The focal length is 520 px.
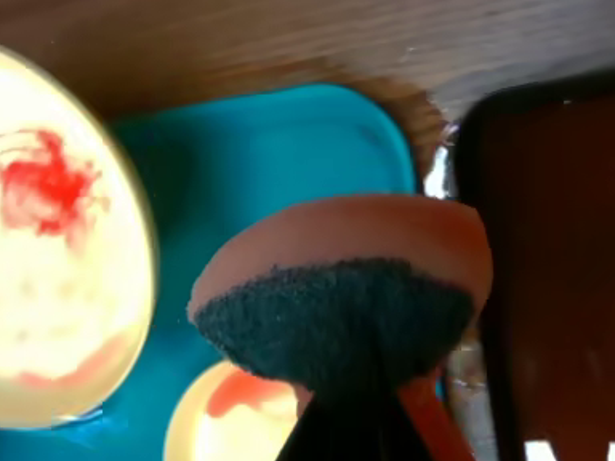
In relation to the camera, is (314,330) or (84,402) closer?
(314,330)

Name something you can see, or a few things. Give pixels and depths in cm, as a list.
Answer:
- orange sponge [335,284]: 7.9 cm

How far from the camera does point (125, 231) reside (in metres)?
0.24

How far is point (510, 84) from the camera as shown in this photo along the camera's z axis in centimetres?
23.4

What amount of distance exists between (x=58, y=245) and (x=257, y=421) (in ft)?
0.51

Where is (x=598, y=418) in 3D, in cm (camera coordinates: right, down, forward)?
(14.5, 9.4, 24.6)

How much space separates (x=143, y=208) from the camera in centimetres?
22.9

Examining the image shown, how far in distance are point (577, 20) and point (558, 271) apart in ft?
0.38

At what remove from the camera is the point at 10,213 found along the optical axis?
254mm

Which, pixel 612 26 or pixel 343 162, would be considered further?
pixel 343 162

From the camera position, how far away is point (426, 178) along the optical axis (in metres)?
0.26

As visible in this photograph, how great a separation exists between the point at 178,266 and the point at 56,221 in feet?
0.30

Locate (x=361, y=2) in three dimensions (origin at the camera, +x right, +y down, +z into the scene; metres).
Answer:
(0.027, -0.112, 0.253)

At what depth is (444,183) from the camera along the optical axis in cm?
25.5

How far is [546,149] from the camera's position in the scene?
0.23m

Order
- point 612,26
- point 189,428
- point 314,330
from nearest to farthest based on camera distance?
point 314,330, point 612,26, point 189,428

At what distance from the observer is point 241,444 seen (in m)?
0.33

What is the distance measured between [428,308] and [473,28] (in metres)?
0.20
